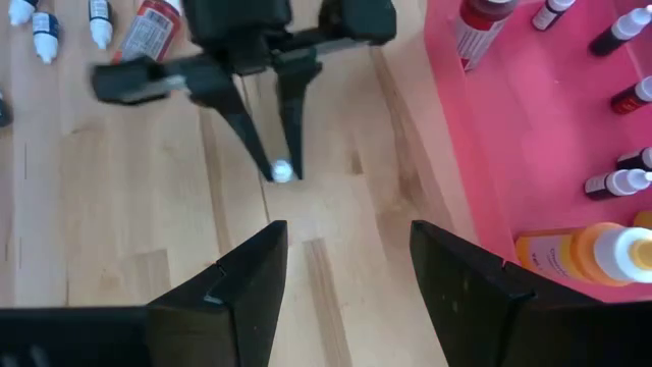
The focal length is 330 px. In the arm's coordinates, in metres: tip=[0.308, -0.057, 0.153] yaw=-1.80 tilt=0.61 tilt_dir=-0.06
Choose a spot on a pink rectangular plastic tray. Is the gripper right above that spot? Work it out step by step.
Pink rectangular plastic tray: at (540, 136)
Where the gripper would land: (360, 253)
Gap right in the image ≈ 0.152 m
Gap up in the image ≈ 0.096 m
Image right, in the arm's axes = (cos(yaw), sin(yaw)) = (cos(-1.80), sin(-1.80)) = (-0.227, -0.974)
Image up, in the arm's axes = (-sin(yaw), cos(yaw)) = (0.974, -0.227)
Move = gap right × image right + gap up × image up = 0.152 × (-0.227, -0.974) + 0.096 × (0.974, -0.227) = (0.059, -0.170) m
Target = tip + move = (0.308, -0.057) + (0.059, -0.170) = (0.367, -0.227) m
Distance to move = √(0.059² + (-0.170)²) = 0.180 m
Lined up (within 0.02 m)? 0.180 ≥ 0.02, so no
